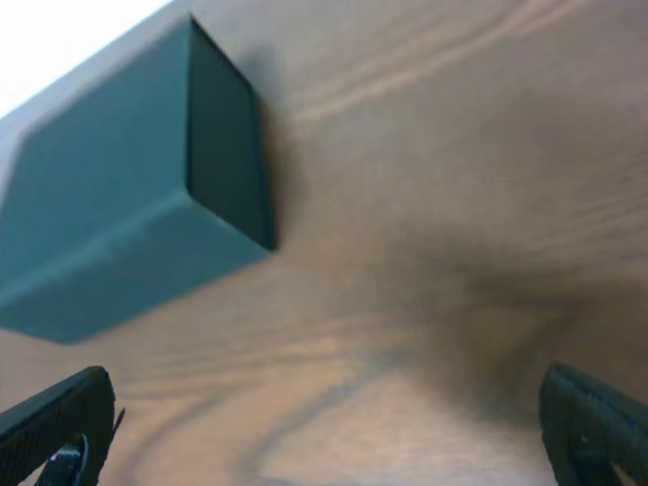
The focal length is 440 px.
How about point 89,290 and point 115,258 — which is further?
point 89,290

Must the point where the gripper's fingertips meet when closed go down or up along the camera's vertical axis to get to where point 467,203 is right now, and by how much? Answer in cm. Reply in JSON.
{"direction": "up", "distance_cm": 5.7}

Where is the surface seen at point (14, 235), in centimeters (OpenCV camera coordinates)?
(-21.9, -0.5, 30.5)

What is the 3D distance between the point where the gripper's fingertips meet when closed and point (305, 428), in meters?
0.15

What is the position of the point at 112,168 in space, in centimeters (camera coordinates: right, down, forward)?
(-13.3, -4.7, 27.3)

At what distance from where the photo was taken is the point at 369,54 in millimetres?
337

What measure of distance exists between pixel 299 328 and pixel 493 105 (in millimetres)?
177

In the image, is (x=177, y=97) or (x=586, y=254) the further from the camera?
(x=177, y=97)

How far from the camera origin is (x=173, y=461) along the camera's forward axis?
0.866ft

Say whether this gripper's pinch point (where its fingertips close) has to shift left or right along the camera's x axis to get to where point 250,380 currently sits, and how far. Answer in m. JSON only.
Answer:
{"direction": "left", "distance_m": 0.043}

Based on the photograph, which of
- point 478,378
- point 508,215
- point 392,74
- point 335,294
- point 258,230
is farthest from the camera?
point 392,74

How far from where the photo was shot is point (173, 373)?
29.3cm

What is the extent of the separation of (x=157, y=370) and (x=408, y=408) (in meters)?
0.18

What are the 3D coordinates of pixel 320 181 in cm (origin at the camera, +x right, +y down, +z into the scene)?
(-0.2, -4.3, 30.4)

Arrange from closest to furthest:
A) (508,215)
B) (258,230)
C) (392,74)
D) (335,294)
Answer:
(508,215)
(335,294)
(258,230)
(392,74)

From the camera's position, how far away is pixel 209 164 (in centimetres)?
26.2

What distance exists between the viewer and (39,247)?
279 millimetres

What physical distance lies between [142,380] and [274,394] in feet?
0.37

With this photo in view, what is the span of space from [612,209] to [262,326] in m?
0.20

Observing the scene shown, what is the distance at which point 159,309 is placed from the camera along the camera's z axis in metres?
0.33

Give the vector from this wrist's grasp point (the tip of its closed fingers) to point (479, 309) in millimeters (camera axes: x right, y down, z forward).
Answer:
(78, -2, 121)

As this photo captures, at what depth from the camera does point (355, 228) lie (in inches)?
10.74

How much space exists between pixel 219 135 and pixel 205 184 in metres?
0.05

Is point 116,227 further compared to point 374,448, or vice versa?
point 116,227

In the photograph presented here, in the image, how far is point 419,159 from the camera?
27.2cm

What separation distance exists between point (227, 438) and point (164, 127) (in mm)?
188

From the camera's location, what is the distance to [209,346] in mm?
288
